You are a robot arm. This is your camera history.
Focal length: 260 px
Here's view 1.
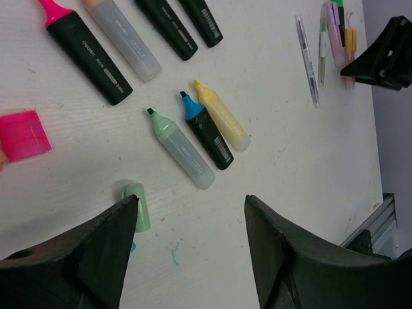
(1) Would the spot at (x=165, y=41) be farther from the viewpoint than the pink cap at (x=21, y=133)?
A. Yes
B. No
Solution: A.
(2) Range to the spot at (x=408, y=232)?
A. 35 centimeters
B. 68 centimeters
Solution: B.
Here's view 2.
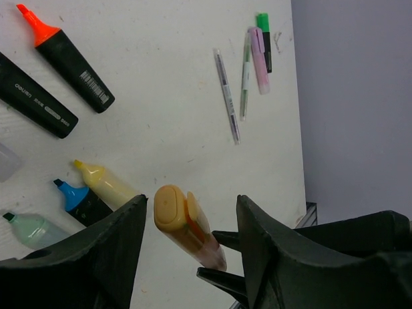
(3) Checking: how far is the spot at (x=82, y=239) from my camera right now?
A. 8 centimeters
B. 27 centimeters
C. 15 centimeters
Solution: A.
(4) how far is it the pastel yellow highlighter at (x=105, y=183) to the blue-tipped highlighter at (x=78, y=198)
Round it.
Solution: 3 centimeters
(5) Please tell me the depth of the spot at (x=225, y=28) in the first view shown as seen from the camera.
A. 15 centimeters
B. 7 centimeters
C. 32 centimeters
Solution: C.
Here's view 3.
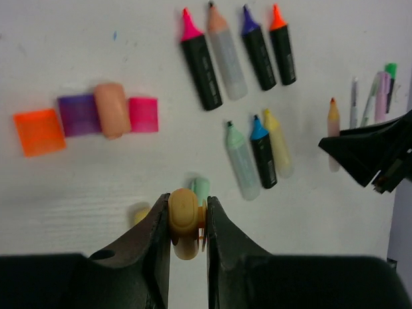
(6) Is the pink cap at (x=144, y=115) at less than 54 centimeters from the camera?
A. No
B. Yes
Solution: B.
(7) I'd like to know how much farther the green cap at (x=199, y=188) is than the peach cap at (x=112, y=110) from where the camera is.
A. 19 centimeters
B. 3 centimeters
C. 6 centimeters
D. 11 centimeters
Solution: C.
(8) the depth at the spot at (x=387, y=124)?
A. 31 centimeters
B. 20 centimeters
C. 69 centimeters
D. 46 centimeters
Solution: A.
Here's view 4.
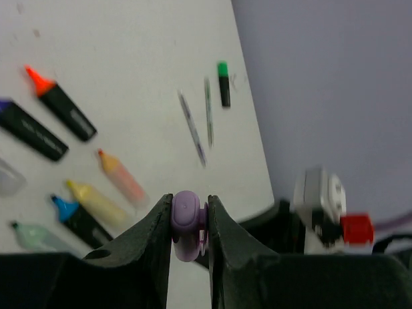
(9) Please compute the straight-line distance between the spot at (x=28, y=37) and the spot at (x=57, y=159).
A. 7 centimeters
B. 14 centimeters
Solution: B.
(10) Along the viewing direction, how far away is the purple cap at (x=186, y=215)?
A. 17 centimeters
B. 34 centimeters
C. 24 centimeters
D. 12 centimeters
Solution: D.
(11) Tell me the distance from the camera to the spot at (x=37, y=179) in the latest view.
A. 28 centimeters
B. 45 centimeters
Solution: A.
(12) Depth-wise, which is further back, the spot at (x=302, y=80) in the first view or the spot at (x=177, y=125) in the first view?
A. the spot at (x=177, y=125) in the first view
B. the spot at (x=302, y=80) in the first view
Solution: B.
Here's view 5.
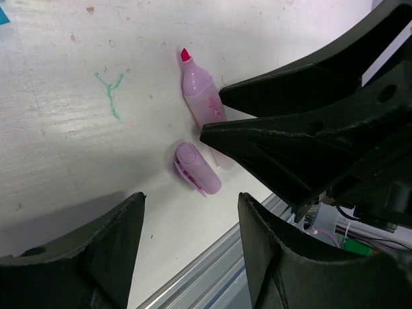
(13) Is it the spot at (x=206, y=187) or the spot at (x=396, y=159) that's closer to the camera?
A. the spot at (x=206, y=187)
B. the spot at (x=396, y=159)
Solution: B.
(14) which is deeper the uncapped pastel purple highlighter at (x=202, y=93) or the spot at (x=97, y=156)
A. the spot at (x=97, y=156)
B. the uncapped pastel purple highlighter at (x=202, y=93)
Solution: B.
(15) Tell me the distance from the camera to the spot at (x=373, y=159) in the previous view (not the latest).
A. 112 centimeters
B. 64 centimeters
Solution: B.
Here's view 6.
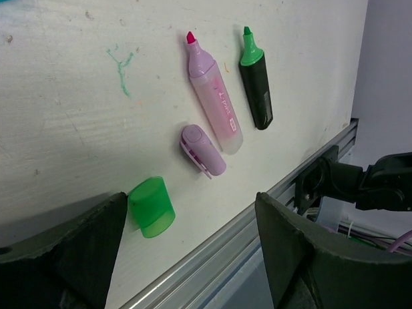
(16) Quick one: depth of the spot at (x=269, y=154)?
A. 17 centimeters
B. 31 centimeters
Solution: B.
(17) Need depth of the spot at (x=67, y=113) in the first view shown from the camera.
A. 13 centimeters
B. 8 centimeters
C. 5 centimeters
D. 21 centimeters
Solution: D.
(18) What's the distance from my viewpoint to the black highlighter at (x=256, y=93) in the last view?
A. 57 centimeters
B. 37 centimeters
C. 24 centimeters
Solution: C.
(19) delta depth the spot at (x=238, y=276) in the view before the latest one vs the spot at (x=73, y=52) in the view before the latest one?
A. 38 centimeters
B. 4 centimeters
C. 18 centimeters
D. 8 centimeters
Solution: C.
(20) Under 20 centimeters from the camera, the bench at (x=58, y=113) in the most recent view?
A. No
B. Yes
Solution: B.
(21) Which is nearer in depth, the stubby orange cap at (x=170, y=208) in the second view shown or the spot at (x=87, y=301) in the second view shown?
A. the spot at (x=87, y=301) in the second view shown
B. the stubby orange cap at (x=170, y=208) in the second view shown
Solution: A.
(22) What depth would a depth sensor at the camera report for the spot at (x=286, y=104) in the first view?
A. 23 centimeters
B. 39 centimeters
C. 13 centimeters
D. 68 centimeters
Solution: B.
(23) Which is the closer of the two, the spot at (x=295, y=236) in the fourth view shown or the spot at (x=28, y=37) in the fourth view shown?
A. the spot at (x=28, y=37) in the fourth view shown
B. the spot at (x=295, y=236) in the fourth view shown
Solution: B.
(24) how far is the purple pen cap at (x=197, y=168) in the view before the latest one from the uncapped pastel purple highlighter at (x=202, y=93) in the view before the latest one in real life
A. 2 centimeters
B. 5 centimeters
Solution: B.
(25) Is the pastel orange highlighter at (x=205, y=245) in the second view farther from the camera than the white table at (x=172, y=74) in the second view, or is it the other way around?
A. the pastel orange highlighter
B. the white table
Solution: B.
